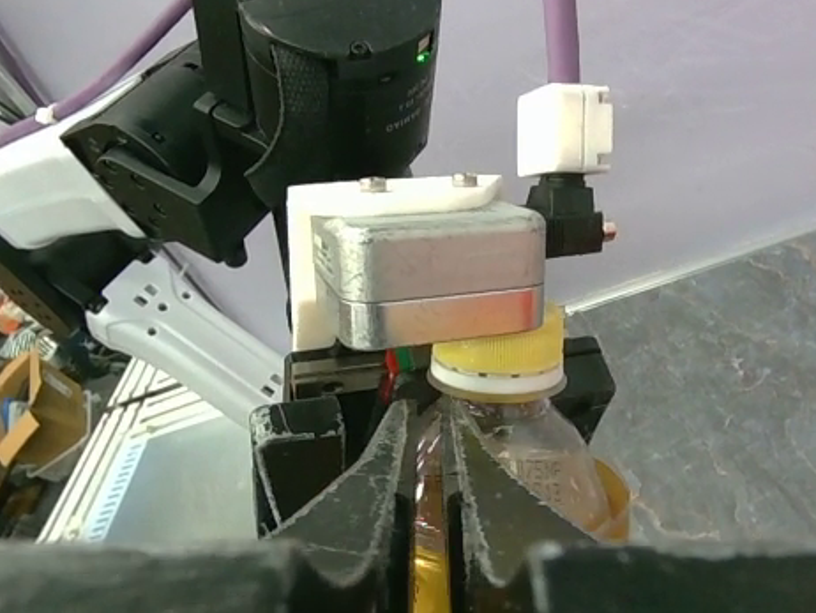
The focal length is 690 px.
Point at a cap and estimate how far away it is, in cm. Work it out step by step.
Location: (509, 364)
Edges: (443, 386), (562, 345)
Size in pixels = √((562 - 443)² + (386 - 345)²) = 126 px
True size ≈ 2.7 cm
Distance = focal length × true size / size in pixels = 690 × 2.7 / 126 = 14.8 cm
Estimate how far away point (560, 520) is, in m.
0.087
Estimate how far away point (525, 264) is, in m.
0.133
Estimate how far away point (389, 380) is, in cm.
17.8
